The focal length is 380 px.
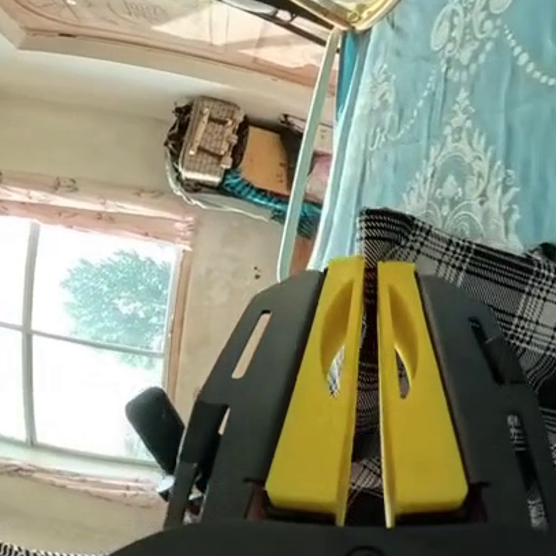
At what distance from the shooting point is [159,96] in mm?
2917

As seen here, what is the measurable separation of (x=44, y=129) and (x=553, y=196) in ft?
13.865

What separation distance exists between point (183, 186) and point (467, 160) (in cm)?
277.3

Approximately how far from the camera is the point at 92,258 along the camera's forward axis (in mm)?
3886

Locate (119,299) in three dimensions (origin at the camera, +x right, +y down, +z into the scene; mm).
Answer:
(-1719, 231, 4010)

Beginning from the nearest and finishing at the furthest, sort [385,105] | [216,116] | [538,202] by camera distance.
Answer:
1. [538,202]
2. [385,105]
3. [216,116]

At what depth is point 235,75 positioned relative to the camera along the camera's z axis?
246.3 centimetres

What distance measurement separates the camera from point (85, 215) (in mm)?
3600

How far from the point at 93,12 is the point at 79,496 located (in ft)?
15.331

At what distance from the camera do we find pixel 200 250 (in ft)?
12.569

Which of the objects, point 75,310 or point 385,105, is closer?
point 385,105

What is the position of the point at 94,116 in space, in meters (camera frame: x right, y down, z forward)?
(-1.847, -1.534, 3.404)

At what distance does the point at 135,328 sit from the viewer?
409.0 centimetres

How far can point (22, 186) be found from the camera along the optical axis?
3321 mm

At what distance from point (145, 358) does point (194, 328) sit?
2.419ft

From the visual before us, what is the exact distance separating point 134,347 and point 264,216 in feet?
7.018

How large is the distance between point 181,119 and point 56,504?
14.609 feet

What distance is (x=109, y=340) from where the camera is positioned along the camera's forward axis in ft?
13.391

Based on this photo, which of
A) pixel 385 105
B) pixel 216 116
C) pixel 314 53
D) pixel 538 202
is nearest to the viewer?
pixel 538 202

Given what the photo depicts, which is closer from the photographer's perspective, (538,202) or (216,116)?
(538,202)

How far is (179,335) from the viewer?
156.55 inches

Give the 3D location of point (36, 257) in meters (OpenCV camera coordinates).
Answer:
(-2.652, -0.211, 3.800)
